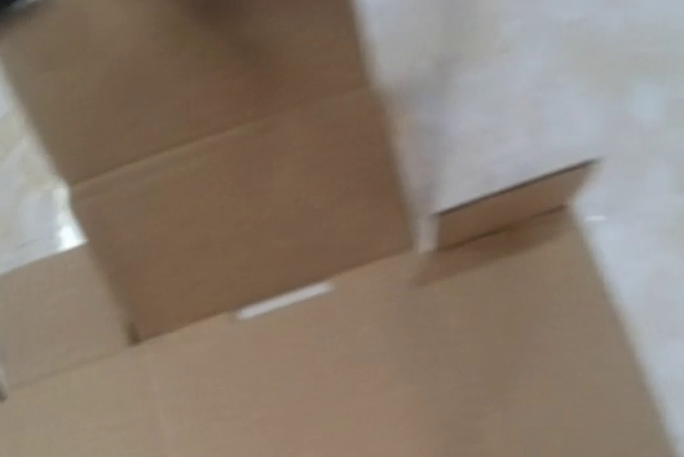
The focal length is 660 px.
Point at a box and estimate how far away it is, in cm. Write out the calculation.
Pixel: (213, 133)
Edges: (66, 179), (367, 76)
Apparent size = √((367 - 66)² + (179 - 76)²) = 318 px
True size ≈ 8.3 cm
Depth = focal length × true size / apparent size = 660 × 8.3 / 318 = 17.2 cm
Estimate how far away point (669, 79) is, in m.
0.213
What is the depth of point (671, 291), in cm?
19.5
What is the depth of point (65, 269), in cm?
20.6
